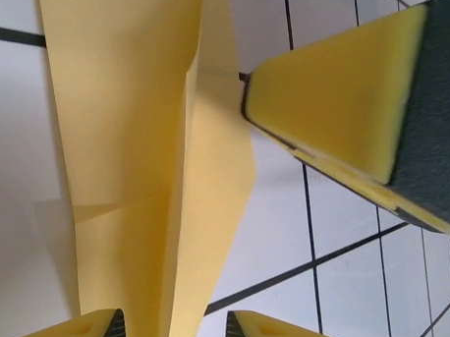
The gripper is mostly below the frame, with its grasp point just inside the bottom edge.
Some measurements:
Getting the TCP in line with the thin yellow paper sheet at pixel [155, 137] takes 0.7 cm to the left and 2.4 cm up.
Moving straight along its axis, the tool tip reaches the level of the thin yellow paper sheet after 7.1 cm.
